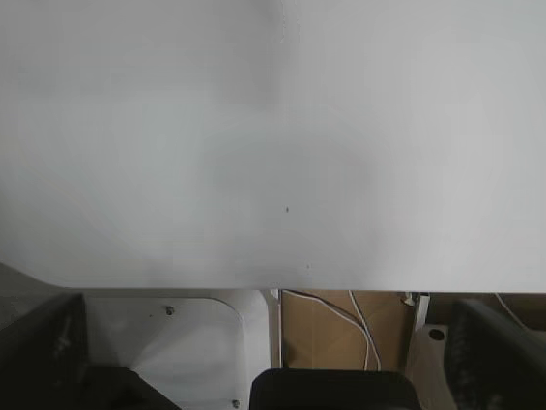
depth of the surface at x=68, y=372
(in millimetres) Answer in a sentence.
Relative to the camera, the surface at x=68, y=372 sits at a depth of 110 mm.
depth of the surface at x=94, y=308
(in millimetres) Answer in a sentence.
Relative to the camera, the surface at x=94, y=308 sits at a depth of 552 mm.
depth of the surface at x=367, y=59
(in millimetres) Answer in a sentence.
Relative to the camera, the surface at x=367, y=59 sits at a depth of 248 mm.
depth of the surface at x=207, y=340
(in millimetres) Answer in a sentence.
Relative to the camera, the surface at x=207, y=340 sits at a depth of 568 mm.
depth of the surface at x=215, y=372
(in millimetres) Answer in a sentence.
Relative to the camera, the surface at x=215, y=372 sits at a depth of 589 mm.
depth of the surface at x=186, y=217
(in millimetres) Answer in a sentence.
Relative to the camera, the surface at x=186, y=217 sits at a depth of 292 mm.
